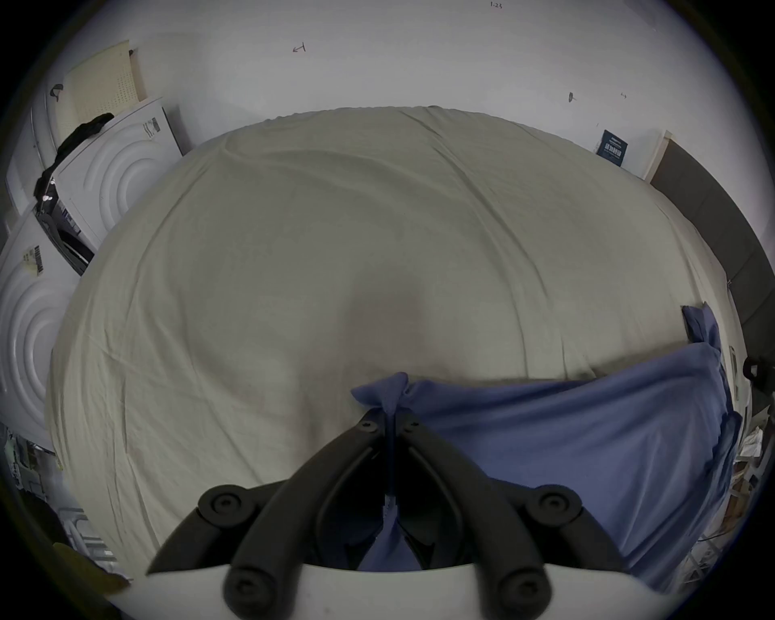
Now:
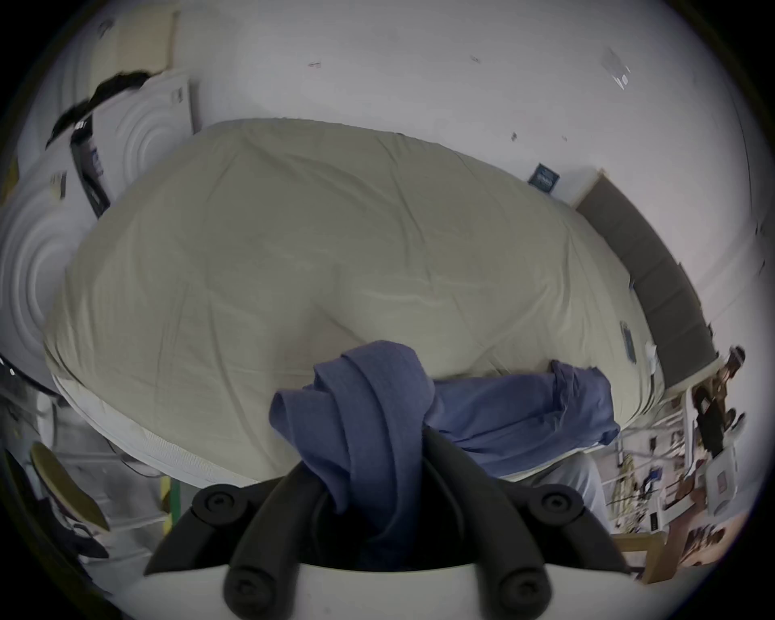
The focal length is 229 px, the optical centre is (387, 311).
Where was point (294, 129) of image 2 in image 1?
[288, 123]
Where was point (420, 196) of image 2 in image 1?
[505, 180]
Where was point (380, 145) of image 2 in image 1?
[409, 118]
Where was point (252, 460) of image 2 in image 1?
out of view
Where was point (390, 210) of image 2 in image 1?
[465, 213]
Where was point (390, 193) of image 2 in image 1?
[452, 177]
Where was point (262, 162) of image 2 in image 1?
[231, 171]
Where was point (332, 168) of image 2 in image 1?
[337, 154]
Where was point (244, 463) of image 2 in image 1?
out of view
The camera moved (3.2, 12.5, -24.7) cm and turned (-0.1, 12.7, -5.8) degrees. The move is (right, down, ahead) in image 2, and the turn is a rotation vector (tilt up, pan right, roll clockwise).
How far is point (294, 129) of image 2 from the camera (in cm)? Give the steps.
Same point in image 1: (288, 123)
Lens distortion: too large to triangulate
Depth by eye ≈ 65.3 cm
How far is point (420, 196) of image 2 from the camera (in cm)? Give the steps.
Same point in image 1: (505, 180)
Lens distortion: too large to triangulate
Depth by eye ≈ 51.8 cm
